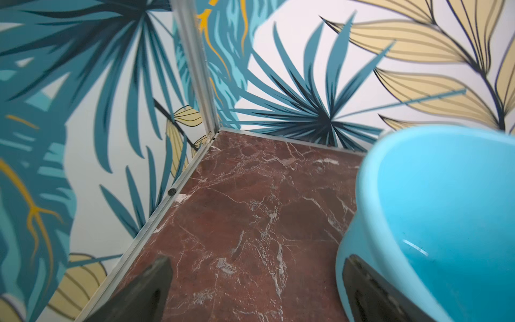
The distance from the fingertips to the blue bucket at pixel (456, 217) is 287 millimetres.
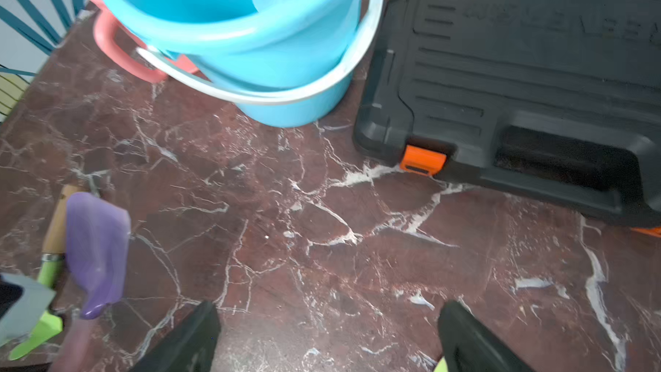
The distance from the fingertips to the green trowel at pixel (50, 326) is 292 millimetres.
